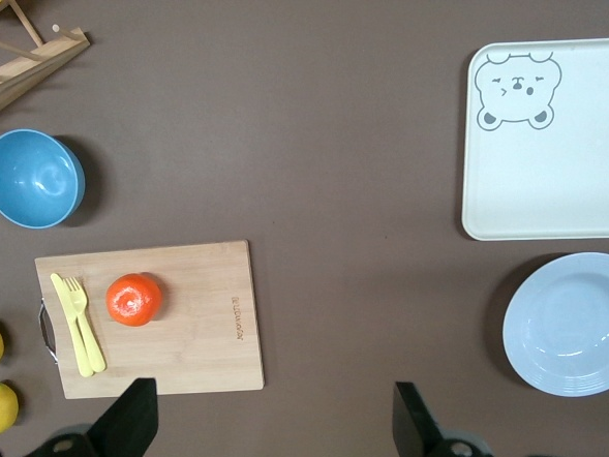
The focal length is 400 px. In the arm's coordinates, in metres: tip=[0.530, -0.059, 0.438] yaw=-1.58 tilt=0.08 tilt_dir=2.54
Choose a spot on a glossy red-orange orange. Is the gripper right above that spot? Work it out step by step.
Glossy red-orange orange: pixel (133, 295)
Where the gripper would land: (307, 248)
Error right in the picture ≈ -0.240 m
Error up in the picture ≈ -0.052 m
Picture right, in the arm's axes = (cos(yaw), sin(yaw)) = (cos(-1.58), sin(-1.58)) = (-0.009, -1.000)
Picture up, in the arm's axes = (-sin(yaw), cos(yaw)) = (1.000, -0.009)
Move = error right × picture right + error up × picture up = -0.240 × (-0.009, -1.000) + (-0.052) × (1.000, -0.009) = (-0.050, 0.240) m
Target = tip + move = (0.530, -0.059) + (-0.050, 0.240) = (0.480, 0.181) m
Length of the move = √((-0.050)² + 0.240²) = 0.245 m
Lined up (within 0.02 m)? 0.245 ≥ 0.02, so no
